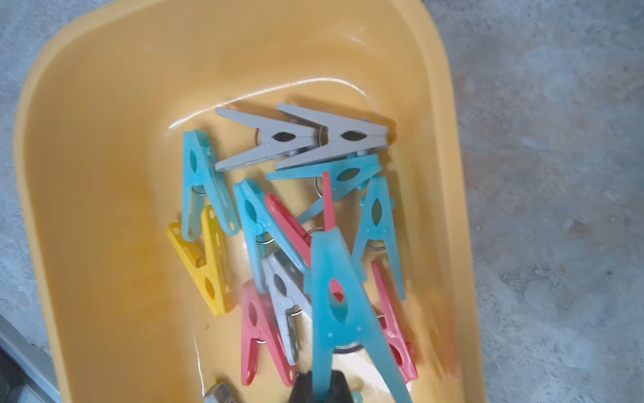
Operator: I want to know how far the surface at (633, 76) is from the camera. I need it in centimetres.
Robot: Seen from the camera, the surface at (633, 76) lies at a depth of 12.6 centimetres.
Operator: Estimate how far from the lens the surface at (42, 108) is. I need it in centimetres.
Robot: The camera sees the surface at (42, 108) at a depth of 11.9 centimetres.
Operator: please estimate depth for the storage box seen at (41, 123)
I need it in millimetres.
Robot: Along the camera's viewing axis, the storage box seen at (41, 123) is 120 millimetres out.
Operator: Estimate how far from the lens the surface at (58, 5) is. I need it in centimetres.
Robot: The surface at (58, 5) has a depth from the camera of 19.2 centimetres.
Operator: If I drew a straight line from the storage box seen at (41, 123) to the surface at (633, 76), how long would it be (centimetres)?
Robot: distance from the storage box seen at (41, 123) to the surface at (633, 76) is roughly 24.1 centimetres
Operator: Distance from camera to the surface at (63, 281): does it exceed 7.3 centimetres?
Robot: yes
